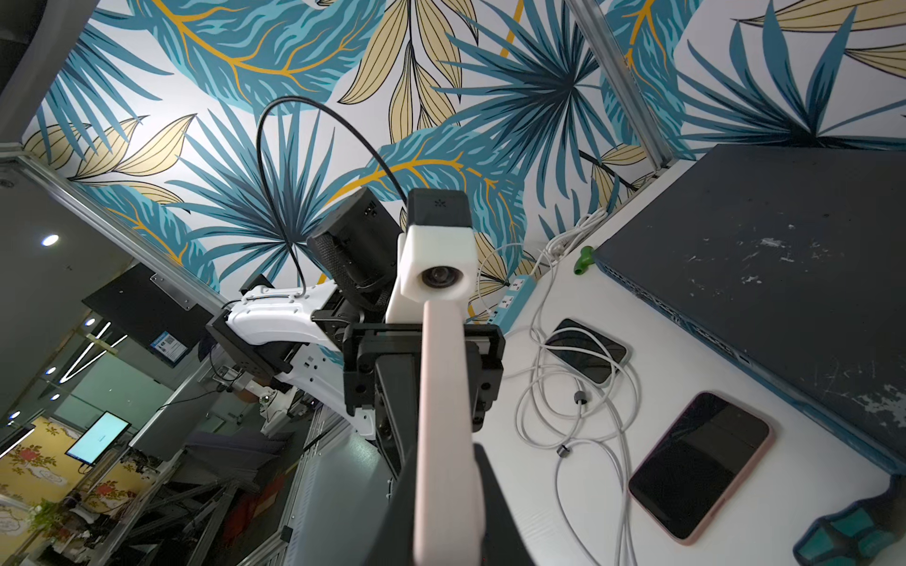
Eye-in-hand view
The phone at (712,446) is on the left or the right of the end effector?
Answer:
right
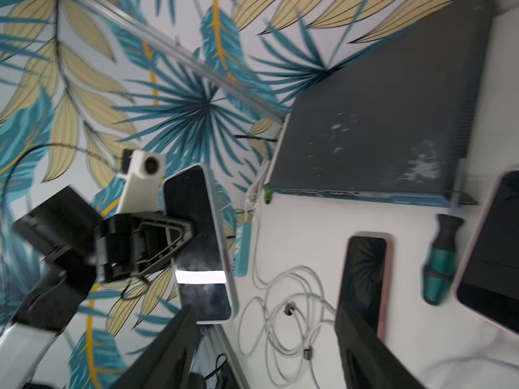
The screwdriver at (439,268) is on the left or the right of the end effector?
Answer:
right
